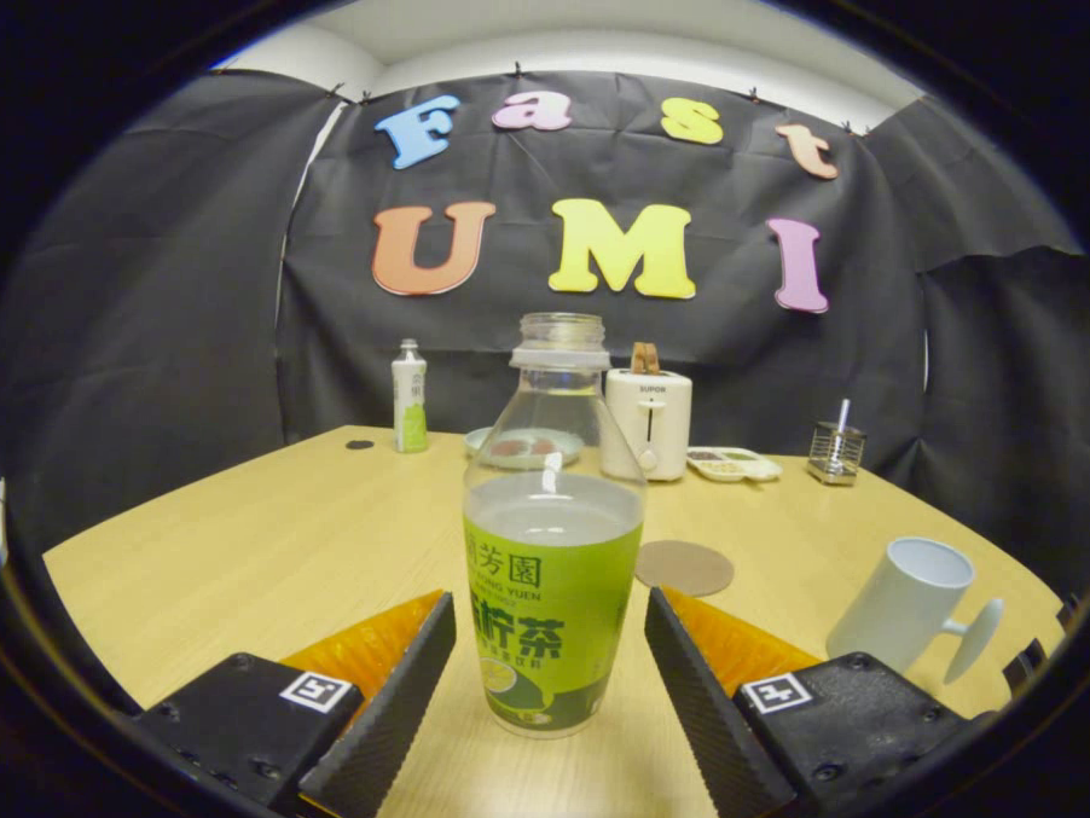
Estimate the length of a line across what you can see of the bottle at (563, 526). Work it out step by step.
Physical size ~ 5.7 cm
Endpoints: (464, 520), (641, 531)
Size in the image = sqrt((641 - 464)**2 + (531 - 520)**2) = 177 px
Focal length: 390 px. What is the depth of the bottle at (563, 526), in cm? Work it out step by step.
Distance from the camera = focal length * physical size / size in the image = 390 * 5.7 / 177 = 12.6 cm
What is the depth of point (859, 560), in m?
0.290
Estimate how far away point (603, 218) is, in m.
0.766
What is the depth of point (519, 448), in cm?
12.1
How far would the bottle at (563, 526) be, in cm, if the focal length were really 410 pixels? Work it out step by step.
Distance from the camera = focal length * physical size / size in the image = 410 * 5.7 / 177 = 13.2 cm
